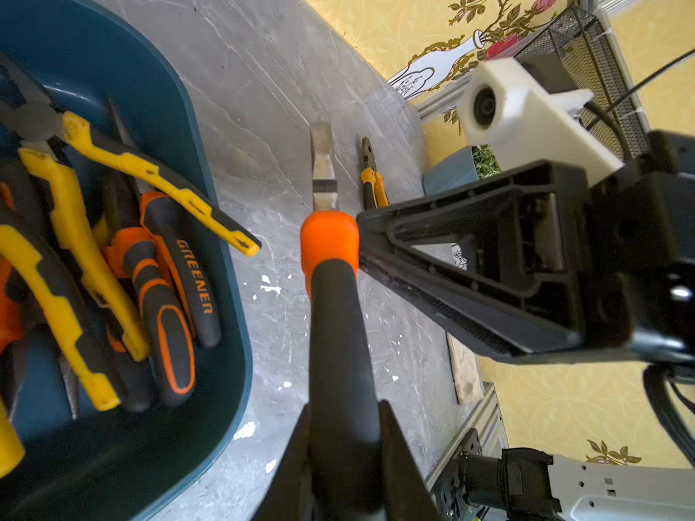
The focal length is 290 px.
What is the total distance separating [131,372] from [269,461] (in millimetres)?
142

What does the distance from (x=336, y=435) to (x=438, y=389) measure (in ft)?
1.653

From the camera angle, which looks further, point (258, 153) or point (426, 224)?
point (258, 153)

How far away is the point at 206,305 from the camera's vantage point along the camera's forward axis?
169 millimetres

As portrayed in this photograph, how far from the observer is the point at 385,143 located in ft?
1.874

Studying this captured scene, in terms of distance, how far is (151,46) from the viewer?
172mm

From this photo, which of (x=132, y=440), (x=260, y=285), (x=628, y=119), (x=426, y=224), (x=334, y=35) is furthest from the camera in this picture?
(x=628, y=119)

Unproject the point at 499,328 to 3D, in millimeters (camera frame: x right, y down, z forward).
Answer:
(63, 26, 123)

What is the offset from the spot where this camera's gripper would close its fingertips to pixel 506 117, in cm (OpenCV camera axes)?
(6.8, -10.3, 2.5)

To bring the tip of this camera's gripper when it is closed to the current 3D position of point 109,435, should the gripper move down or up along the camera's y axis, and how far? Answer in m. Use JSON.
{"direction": "down", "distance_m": 0.045}

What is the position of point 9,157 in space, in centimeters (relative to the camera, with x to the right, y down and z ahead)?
(-17.2, -4.9, 14.2)

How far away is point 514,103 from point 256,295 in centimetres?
23.3

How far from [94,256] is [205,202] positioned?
6.3 centimetres

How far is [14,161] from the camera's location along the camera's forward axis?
0.142 meters

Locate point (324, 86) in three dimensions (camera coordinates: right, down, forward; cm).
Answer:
(-3.5, -25.1, 44.0)

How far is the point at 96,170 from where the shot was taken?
7.19 inches

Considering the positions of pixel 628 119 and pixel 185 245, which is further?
pixel 628 119

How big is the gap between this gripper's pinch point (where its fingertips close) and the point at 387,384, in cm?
32.8

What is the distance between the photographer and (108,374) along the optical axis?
128mm

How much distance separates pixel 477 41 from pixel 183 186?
2.536 ft

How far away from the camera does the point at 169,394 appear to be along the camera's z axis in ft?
0.485

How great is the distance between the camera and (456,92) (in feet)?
2.564

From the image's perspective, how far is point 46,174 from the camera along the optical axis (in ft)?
0.483

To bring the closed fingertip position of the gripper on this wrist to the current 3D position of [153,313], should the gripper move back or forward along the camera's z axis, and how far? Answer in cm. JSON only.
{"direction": "forward", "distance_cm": 5.4}

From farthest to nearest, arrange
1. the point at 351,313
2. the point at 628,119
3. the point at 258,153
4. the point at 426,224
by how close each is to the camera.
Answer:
the point at 628,119 → the point at 258,153 → the point at 426,224 → the point at 351,313

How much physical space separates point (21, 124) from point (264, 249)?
0.176 metres

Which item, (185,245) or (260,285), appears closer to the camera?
(185,245)
